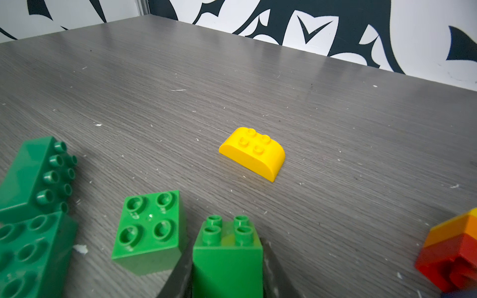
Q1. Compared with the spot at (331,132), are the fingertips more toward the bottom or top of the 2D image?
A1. The fingertips are closer to the bottom edge than the spot at (331,132).

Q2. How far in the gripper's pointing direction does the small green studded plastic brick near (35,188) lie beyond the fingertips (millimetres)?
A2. 22 millimetres forward.

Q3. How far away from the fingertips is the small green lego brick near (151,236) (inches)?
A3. 1.7 inches away.

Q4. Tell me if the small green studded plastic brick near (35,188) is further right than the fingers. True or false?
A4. False.

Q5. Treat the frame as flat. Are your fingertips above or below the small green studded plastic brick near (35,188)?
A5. In the frame, the fingertips are below the small green studded plastic brick near (35,188).

